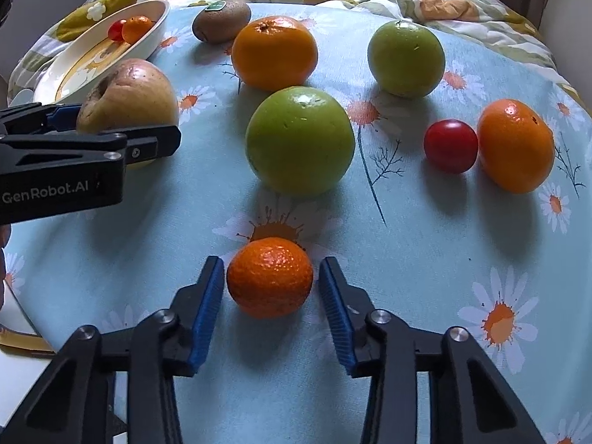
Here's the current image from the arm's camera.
Q1. If the robot grabbed the wrinkled apple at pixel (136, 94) when it meant to grab the small orange at pixel (269, 276), did it err to the right or left?
(A) left (B) right
A1. (A)

Q2. Would the kiwi need a longer hook than the wrinkled apple to pull it in to the camera?
(A) yes (B) no
A2. (A)

Q3. Suppose the photo is turned upside down. Does the kiwi end up nearer the bottom than the small orange at pixel (269, 276)?
(A) no (B) yes
A3. (B)

Q4. Suppose someone mistakenly exchanged the positions of the wrinkled apple and the mandarin at pixel (274, 52). Would the wrinkled apple end up on the left or right of the mandarin at pixel (274, 52) from this camera's view?
(A) right (B) left
A4. (A)

